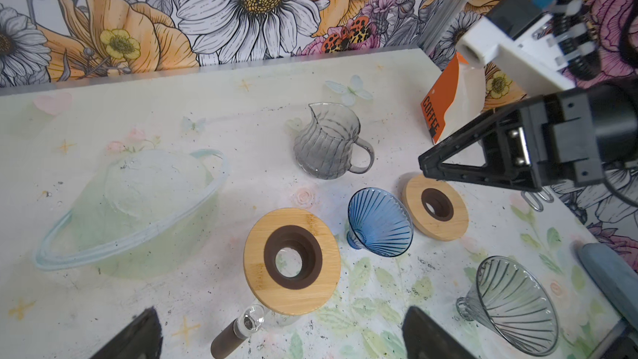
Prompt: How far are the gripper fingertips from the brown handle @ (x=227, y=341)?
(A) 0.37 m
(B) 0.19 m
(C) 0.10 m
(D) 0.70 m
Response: B

